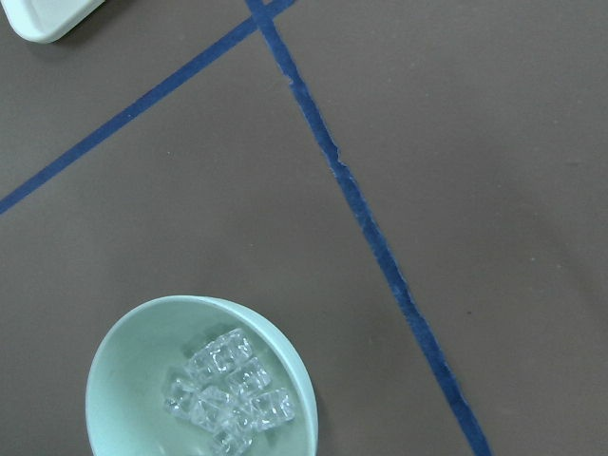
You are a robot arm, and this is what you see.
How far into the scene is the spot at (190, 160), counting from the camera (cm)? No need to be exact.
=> around 29 centimetres
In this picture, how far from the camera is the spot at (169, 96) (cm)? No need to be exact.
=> around 30 centimetres
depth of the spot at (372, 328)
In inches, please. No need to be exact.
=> around 10 inches
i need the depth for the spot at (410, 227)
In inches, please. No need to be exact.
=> around 10 inches
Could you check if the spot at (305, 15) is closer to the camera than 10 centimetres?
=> nope
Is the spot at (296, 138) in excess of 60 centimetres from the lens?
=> nope
